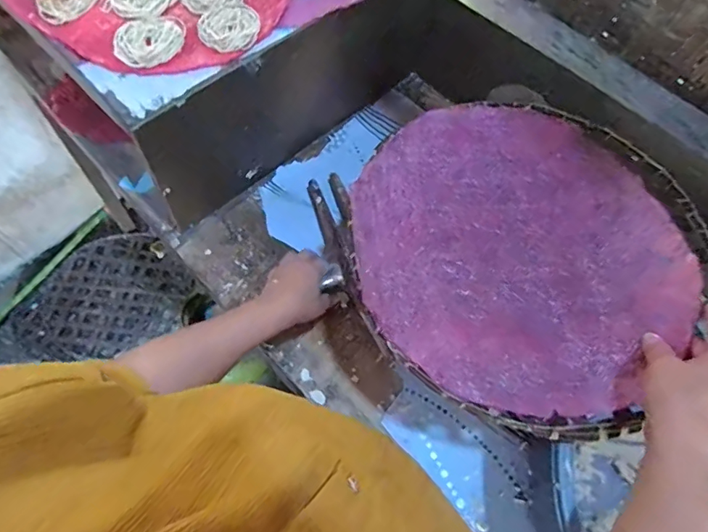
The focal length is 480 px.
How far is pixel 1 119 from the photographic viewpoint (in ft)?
3.543

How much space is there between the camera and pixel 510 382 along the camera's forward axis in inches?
17.61

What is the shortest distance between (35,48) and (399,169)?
0.748m

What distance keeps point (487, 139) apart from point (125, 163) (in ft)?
1.930

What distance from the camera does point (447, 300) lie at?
479mm

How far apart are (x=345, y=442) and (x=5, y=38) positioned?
37.43 inches

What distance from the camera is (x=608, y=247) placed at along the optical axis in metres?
0.522

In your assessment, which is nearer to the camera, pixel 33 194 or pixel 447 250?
pixel 447 250

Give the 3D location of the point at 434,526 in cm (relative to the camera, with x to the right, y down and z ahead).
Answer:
(5.5, 17.9, 34.5)

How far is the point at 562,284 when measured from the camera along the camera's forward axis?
50.5 cm

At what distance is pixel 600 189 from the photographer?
0.558 m

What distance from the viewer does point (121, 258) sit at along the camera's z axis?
1502 millimetres

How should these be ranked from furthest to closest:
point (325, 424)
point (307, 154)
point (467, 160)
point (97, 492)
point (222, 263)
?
point (307, 154) → point (222, 263) → point (467, 160) → point (325, 424) → point (97, 492)

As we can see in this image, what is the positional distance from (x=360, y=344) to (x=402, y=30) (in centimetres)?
49.8

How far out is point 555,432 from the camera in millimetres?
429

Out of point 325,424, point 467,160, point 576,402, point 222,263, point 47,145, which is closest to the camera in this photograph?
point 325,424

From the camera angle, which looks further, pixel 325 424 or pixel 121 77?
pixel 121 77

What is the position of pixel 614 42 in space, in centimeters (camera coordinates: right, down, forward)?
(45.1, -38.9, 82.5)

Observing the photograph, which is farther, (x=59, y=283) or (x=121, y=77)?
(x=59, y=283)

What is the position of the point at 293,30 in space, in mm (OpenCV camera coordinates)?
(-77, -300, 597)

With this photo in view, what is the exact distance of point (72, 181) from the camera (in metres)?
1.349

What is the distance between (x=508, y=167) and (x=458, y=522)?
0.375m

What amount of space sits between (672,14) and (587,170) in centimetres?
37.5
